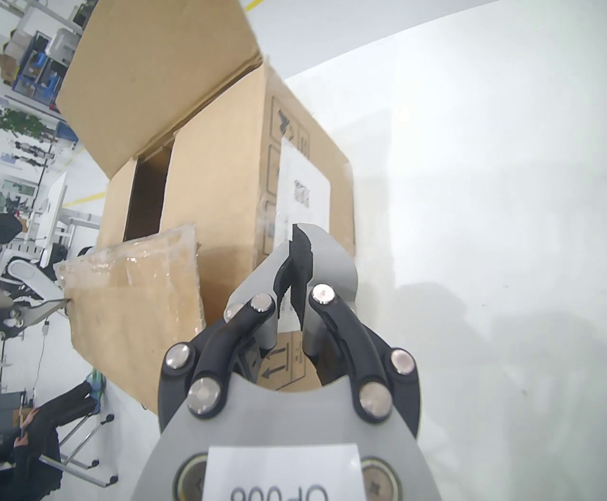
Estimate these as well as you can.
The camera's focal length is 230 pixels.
closest between the point at (524, 271) and the point at (84, 243): The point at (524, 271).
viewer distance to the point at (343, 315): 3 inches.
viewer distance to the point at (390, 267): 9 inches.
the point at (413, 264) vs the point at (341, 23) nearer camera: The point at (413, 264).
